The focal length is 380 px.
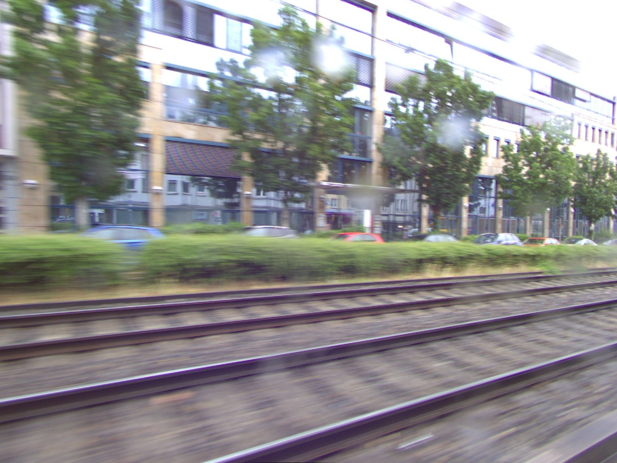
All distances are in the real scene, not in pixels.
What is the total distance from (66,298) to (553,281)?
13.6 m

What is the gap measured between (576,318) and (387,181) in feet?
54.9

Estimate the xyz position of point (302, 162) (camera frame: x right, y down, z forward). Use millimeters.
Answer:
(-321, -3138, 17992)

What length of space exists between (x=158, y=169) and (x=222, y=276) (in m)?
11.9

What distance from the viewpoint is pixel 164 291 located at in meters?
7.41

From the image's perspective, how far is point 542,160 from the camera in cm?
3125

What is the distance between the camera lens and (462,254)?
13.2 m

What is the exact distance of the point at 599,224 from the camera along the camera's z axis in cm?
3783

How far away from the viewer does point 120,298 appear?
6.67 metres

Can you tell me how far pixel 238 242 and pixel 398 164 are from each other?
1597 cm

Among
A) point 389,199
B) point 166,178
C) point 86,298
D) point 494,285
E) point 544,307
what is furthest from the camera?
point 389,199

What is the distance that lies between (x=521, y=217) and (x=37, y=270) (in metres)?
39.6

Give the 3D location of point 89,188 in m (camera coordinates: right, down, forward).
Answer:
(-8.15, -1.54, 13.78)

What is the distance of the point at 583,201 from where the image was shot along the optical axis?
1424 inches

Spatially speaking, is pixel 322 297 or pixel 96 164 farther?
pixel 96 164

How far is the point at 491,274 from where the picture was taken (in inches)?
504

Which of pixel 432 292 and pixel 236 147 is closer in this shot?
pixel 432 292

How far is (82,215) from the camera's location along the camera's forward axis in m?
14.0

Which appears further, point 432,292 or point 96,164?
point 96,164

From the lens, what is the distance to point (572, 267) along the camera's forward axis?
16026 millimetres

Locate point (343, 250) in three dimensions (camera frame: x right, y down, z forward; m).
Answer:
(0.91, 0.48, 10.20)

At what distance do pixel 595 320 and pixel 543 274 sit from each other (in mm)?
6725

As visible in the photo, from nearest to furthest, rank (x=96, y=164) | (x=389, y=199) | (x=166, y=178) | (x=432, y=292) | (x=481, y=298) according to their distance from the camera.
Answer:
(x=481, y=298) < (x=432, y=292) < (x=96, y=164) < (x=166, y=178) < (x=389, y=199)
